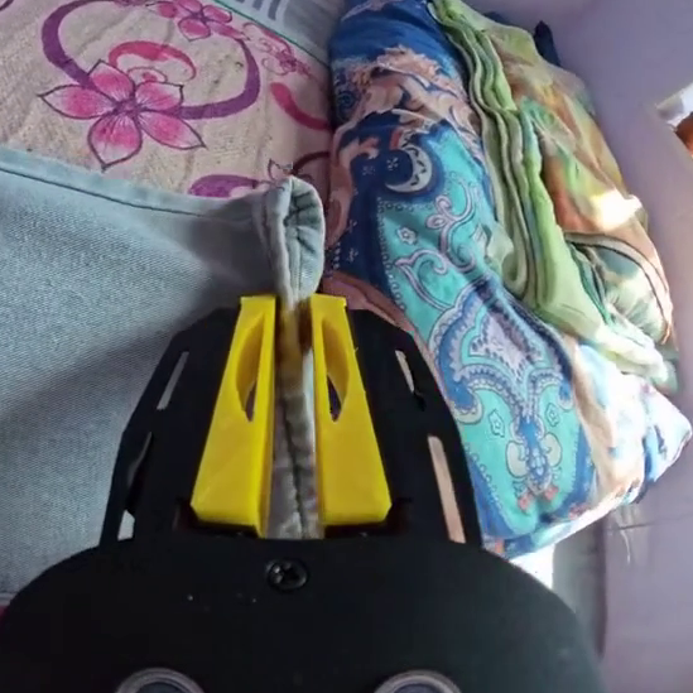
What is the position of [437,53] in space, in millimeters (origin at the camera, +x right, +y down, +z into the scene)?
(136, -379, 367)

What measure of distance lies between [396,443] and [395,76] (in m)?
0.376

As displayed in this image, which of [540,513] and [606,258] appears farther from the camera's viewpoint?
[606,258]

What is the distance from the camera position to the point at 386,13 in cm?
41.7

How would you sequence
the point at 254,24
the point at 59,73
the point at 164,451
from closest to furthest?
the point at 164,451
the point at 59,73
the point at 254,24

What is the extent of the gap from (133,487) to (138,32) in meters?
0.402

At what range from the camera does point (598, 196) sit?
334mm

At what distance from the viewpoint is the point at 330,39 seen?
1.560ft

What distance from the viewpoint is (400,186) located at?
0.806 ft

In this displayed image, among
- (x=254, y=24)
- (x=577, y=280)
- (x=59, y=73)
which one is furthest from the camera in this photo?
(x=254, y=24)

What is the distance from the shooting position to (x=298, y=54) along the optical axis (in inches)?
14.75

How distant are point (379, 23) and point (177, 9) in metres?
0.305

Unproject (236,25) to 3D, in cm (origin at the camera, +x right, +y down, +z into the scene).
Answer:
(-12.5, -39.7, 31.5)

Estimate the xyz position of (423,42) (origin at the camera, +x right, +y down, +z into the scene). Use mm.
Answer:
(122, -406, 373)

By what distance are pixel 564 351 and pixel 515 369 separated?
6.5 cm

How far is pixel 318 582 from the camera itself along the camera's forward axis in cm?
4.8

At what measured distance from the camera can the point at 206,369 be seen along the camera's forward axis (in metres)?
0.086

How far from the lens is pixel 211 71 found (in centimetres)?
26.7

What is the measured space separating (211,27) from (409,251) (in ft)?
1.194

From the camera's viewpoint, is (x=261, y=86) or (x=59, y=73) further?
(x=261, y=86)

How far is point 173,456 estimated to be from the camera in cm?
6.8

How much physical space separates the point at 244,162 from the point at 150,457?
26.6 cm

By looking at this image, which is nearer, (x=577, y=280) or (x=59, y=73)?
(x=59, y=73)
